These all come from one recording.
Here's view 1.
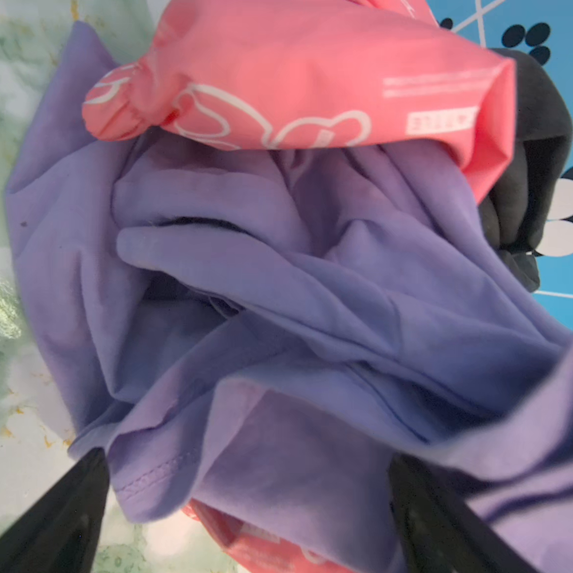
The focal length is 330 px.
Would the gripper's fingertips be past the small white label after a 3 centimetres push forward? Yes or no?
no

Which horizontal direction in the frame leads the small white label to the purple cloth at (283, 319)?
left

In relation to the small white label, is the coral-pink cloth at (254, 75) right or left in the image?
left

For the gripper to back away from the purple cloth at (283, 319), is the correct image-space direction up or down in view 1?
down

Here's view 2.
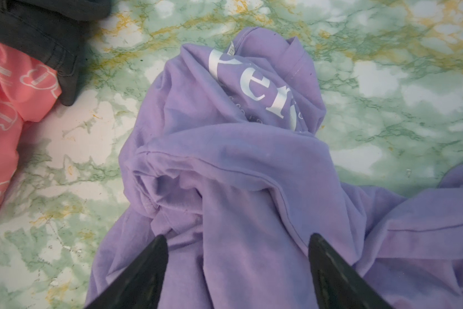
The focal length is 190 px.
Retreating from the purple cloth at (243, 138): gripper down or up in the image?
down

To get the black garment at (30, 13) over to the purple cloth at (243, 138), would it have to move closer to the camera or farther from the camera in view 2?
closer

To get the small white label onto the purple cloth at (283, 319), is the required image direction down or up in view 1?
down

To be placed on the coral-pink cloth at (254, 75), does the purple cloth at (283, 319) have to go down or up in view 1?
up

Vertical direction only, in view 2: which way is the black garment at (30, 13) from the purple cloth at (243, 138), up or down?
up

